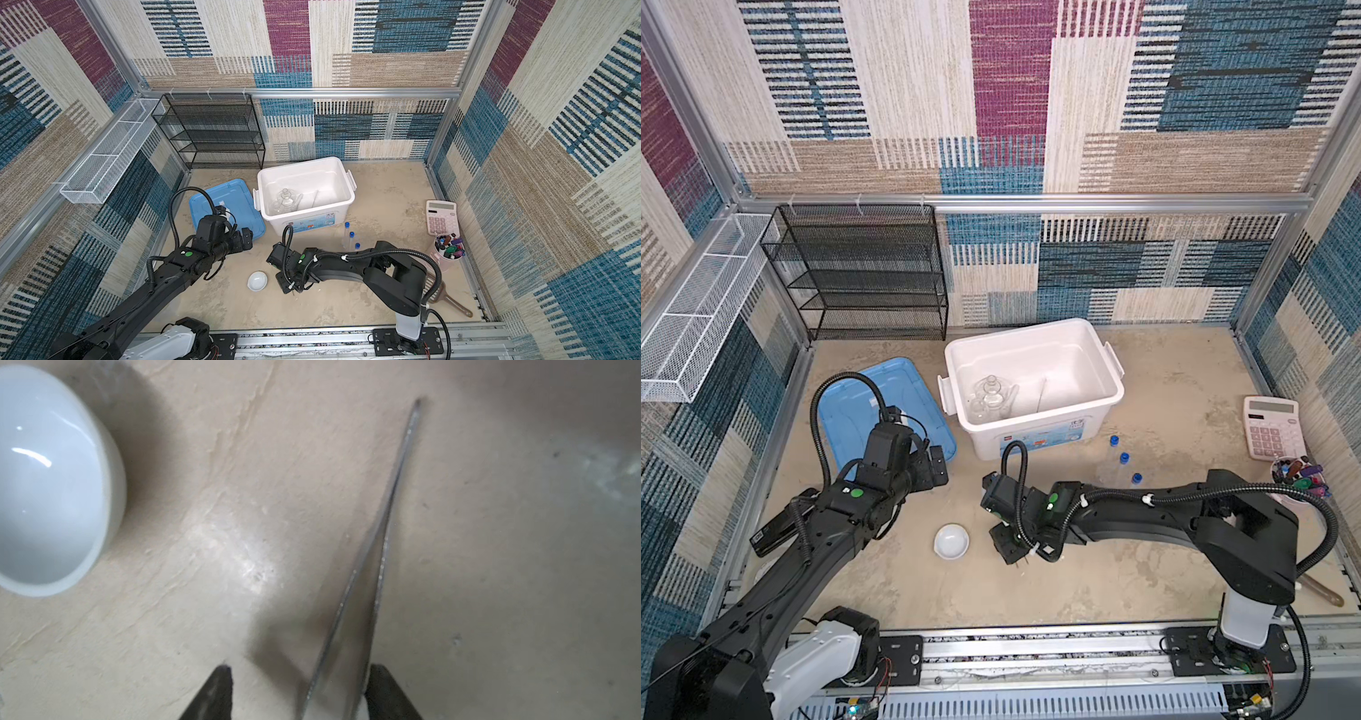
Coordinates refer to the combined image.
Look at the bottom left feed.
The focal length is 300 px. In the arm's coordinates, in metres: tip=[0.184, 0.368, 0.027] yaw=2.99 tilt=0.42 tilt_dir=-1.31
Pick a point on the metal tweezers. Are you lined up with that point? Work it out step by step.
Metal tweezers: at (398, 469)
Going straight down, the gripper lands at: (304, 663)
Offset right in the picture ≈ 0.031 m
Offset up in the picture ≈ 0.063 m
Picture right, in the arm's axes = (cos(yaw), sin(yaw)) = (cos(2.99), sin(2.99)) = (-0.989, 0.151)
Picture up, in the arm's axes = (-sin(yaw), cos(yaw)) = (-0.151, -0.989)
Move = offset right * picture right + offset up * picture up = 0.031 * (-0.989, 0.151) + 0.063 * (-0.151, -0.989) = (-0.040, -0.058) m
Goal = tip + move = (0.184, 0.368) + (-0.040, -0.058) = (0.144, 0.310) m
Distance to move = sqrt((-0.040)^2 + (-0.058)^2) = 0.070 m
Lined up (within 0.02 m)? 0.070 >= 0.02, so no
